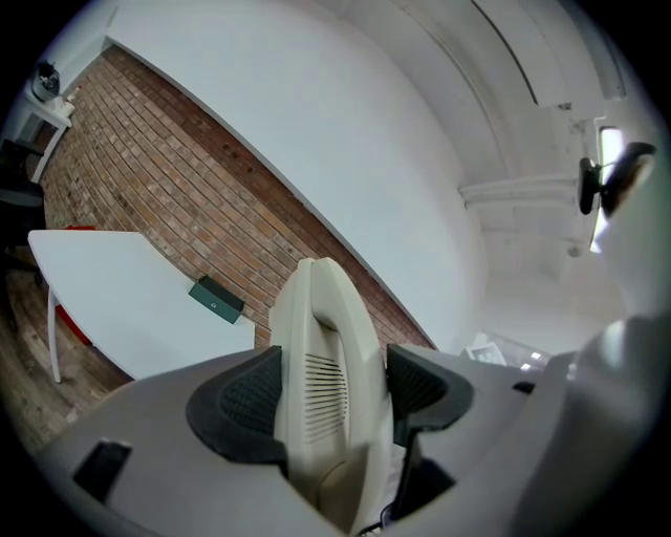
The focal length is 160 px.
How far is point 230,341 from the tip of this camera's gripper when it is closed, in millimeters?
677

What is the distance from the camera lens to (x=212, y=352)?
445 mm

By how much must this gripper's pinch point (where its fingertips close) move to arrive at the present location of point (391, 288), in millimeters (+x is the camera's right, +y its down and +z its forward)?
(378, 85, 941)

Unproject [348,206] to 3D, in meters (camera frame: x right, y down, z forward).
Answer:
(0.071, -0.340, 0.821)

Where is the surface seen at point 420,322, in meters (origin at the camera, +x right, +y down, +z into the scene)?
(0.772, 0.486, 1.292)

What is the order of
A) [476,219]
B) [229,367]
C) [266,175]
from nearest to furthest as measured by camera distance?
[229,367]
[266,175]
[476,219]

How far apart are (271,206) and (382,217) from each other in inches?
25.55

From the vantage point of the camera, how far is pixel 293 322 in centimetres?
9.4

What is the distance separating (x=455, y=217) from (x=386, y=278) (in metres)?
1.100

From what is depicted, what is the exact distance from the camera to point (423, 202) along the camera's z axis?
1.085m

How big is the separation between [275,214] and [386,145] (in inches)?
33.64

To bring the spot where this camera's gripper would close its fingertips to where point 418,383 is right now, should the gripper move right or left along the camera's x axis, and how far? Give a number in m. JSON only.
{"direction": "right", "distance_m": 0.028}

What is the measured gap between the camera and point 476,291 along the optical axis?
6.222ft

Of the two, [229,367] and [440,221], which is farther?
[440,221]

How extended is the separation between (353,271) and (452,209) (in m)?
1.207

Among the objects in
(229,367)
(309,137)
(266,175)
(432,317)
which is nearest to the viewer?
(229,367)

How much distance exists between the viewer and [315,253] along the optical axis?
0.930m

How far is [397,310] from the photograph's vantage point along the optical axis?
1.335 metres

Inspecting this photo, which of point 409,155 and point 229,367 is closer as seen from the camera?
point 229,367

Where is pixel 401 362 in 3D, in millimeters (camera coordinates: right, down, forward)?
(32, 46, 69)

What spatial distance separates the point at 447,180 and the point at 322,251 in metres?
1.394

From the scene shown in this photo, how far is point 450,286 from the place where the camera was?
144.4cm

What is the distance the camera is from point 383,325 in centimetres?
128.8

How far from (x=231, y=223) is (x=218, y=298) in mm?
376

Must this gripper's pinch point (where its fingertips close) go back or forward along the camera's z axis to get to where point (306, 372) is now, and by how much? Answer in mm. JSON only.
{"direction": "back", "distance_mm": 31}

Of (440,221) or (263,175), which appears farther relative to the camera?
(440,221)

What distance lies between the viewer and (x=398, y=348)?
0.077m
